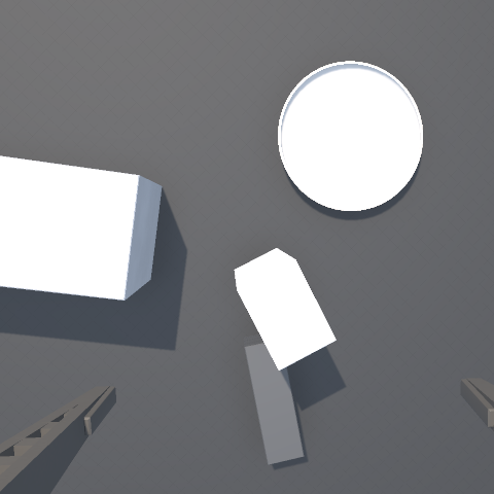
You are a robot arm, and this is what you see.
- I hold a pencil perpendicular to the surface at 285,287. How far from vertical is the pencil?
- about 0 deg
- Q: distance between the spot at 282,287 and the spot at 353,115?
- about 24 centimeters
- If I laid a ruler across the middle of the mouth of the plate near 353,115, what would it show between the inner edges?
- about 15 centimeters
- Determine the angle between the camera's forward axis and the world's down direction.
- about 4 deg
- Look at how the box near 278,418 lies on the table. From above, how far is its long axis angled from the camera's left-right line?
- about 79 deg
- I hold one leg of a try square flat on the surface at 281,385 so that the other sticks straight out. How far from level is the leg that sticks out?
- about 90 deg
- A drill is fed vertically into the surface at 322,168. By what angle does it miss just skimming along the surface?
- about 90 deg
